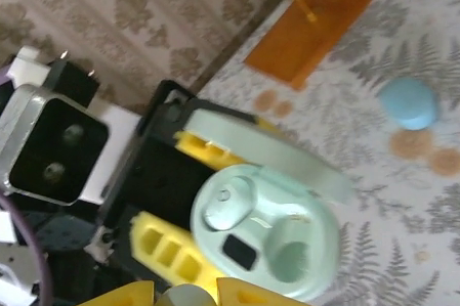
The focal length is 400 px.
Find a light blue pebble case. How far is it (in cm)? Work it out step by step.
Pixel: (409, 101)
Edge pixels: (389, 82), (431, 124)
Size in the image = sqrt((431 - 389)**2 + (124 - 82)**2) = 59 px
True size ~ 5.9 cm
Depth = focal length * true size / size in the image = 400 * 5.9 / 59 = 40.0 cm
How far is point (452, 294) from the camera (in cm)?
30.7
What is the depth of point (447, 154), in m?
0.364
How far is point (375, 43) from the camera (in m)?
0.490
